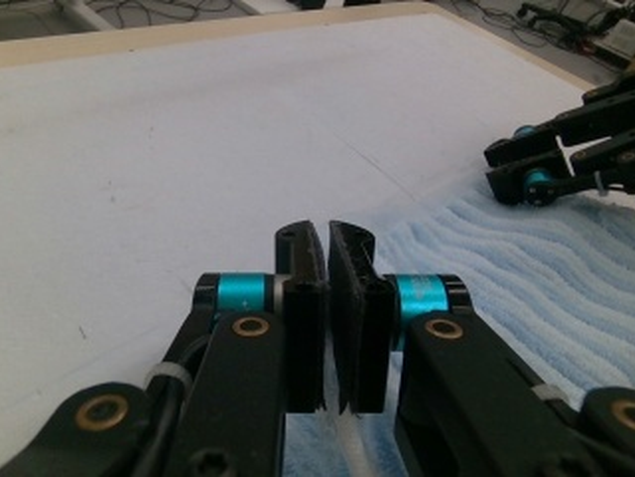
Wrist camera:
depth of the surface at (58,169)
Somewhere near 19.9 centimetres.
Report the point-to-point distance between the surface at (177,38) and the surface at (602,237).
Around 32.0 centimetres.
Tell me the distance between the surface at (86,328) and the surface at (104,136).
Close to 12.1 centimetres.
